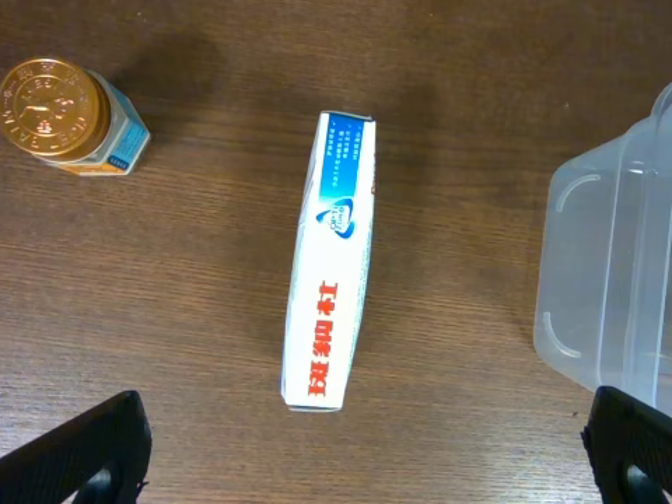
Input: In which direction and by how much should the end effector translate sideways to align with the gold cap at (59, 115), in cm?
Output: Something like 12 centimeters to the left.
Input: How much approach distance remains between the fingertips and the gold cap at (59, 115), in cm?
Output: Roughly 11 centimeters.
